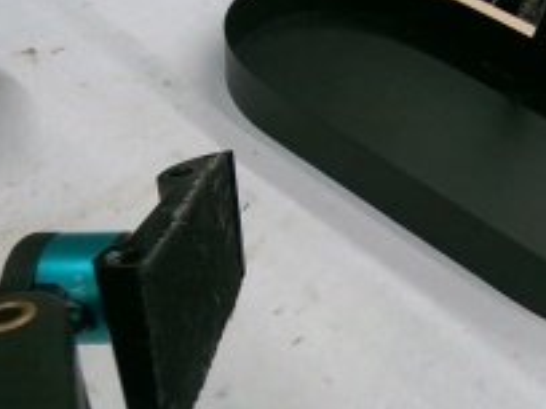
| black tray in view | 1. |
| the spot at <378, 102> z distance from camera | 32.1 cm. |
